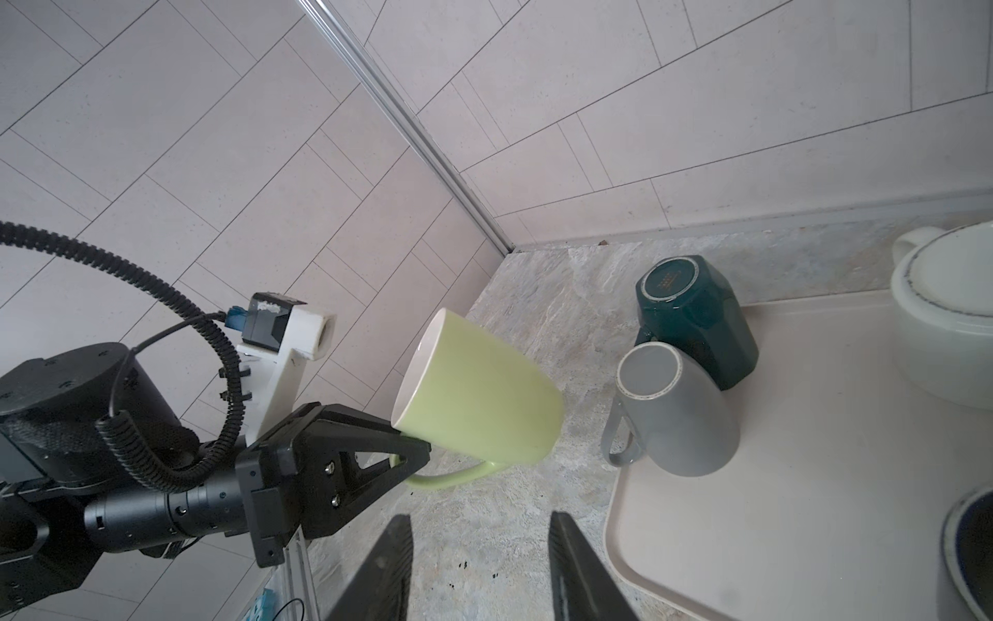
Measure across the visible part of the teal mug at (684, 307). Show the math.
Actual size: about 12.2 cm
Edges: (637, 283), (756, 346)
Apparent size = sqrt((756 - 637)^2 + (346 - 283)^2) = 135 px
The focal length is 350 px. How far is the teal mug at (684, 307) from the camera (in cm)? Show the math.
Depth = focal length * actual size / apparent size = 350 * 12.2 / 135 = 31.6 cm
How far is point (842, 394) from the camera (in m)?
0.281
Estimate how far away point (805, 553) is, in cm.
24.4
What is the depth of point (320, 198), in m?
0.690
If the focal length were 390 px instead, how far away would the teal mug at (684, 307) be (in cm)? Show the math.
Depth = focal length * actual size / apparent size = 390 * 12.2 / 135 = 35.2 cm
